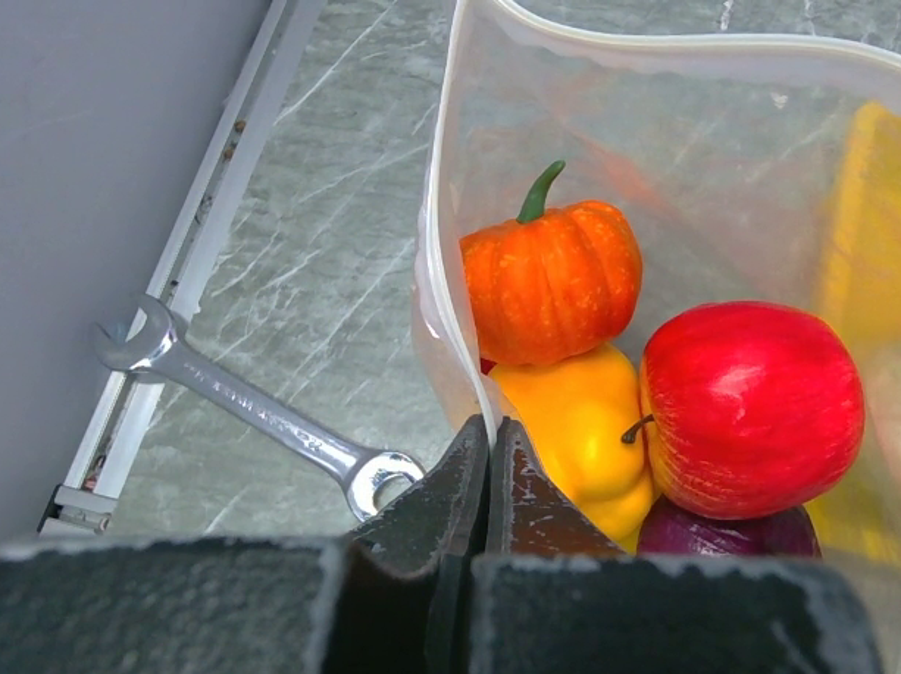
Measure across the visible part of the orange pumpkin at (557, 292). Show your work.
Real size: about 5.8 cm
Edge pixels: (501, 223), (599, 342)
Size in pixels = sqrt((599 - 501)^2 + (342 - 223)^2) = 154 px
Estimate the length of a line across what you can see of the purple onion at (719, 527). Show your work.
Real size: about 6.6 cm
Edge pixels: (643, 525), (813, 531)
Size in pixels = sqrt((813 - 643)^2 + (531 - 525)^2) = 170 px
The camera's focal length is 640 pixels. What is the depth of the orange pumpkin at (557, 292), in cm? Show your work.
Distance = focal length * real size / size in pixels = 640 * 5.8 / 154 = 24.1 cm
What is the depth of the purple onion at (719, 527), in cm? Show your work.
Distance = focal length * real size / size in pixels = 640 * 6.6 / 170 = 24.8 cm
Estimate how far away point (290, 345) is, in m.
0.372
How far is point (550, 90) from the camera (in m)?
0.172
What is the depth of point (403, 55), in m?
0.430
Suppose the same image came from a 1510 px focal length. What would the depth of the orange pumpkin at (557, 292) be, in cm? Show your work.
Distance = focal length * real size / size in pixels = 1510 * 5.8 / 154 = 56.9 cm
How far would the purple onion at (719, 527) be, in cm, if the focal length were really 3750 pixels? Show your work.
Distance = focal length * real size / size in pixels = 3750 * 6.6 / 170 = 145.6 cm
